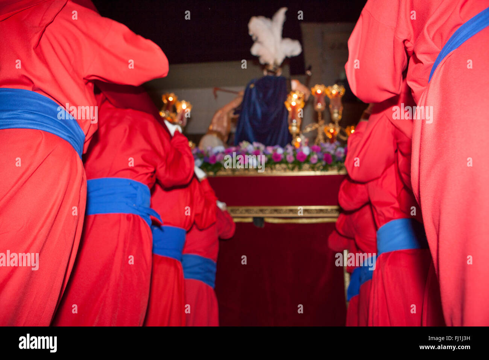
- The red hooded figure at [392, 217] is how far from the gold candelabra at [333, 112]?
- 224 cm
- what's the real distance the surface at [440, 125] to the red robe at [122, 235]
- 141 cm
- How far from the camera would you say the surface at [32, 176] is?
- 188 cm
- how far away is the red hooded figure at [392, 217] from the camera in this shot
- 260 cm
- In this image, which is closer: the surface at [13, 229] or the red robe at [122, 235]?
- The surface at [13, 229]
